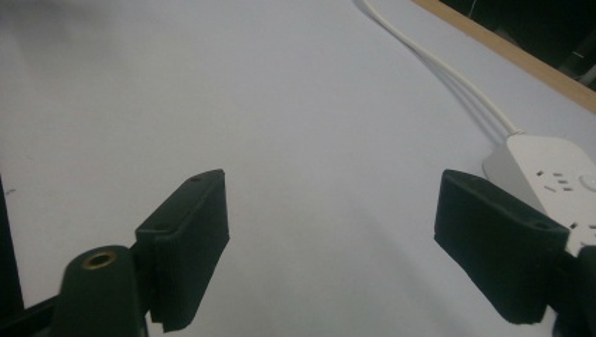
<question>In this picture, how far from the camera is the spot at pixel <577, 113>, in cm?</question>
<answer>32cm</answer>
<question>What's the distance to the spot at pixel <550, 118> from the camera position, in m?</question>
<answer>0.31m</answer>
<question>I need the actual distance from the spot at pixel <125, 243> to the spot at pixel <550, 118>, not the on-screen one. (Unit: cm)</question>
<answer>40cm</answer>
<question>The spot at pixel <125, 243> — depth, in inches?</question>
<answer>7in</answer>
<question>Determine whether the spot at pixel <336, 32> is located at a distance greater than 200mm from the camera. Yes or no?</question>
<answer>yes</answer>
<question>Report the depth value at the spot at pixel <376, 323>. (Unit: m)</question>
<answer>0.17m</answer>
